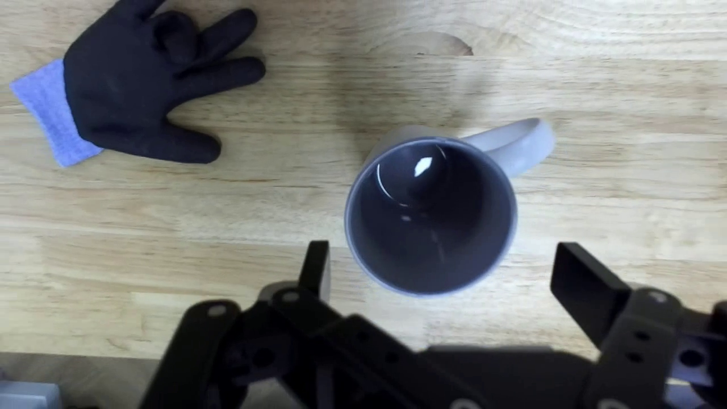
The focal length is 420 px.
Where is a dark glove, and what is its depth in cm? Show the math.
Pixel: (124, 85)
Edges: (64, 70), (237, 87)
Size in pixels = sqrt((237 - 64)**2 + (87 - 70)**2) = 174 px
Physical size ~ 12.5 cm
Distance from the camera = focal length * physical size / size in pixels = 420 * 12.5 / 174 = 30.2 cm
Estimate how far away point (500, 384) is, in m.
0.09
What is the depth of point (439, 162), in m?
0.30
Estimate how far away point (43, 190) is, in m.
0.35
